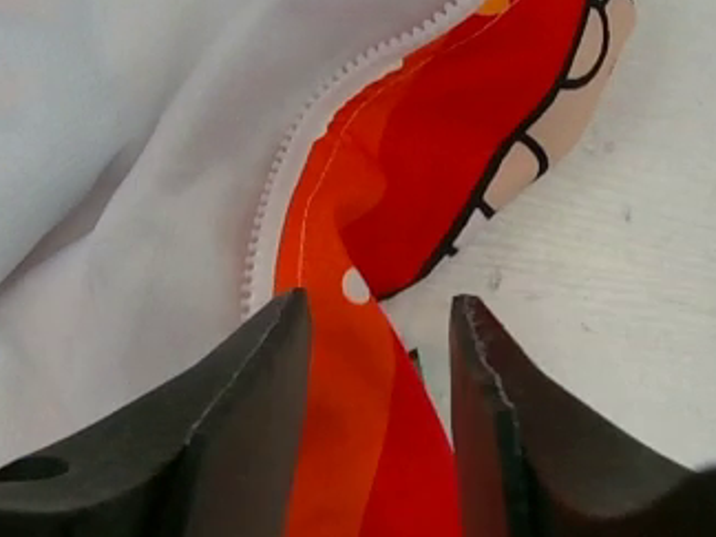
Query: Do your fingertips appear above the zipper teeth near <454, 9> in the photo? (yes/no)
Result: no
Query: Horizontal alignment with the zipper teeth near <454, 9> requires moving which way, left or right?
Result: right
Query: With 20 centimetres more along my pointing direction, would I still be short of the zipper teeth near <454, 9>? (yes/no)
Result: no
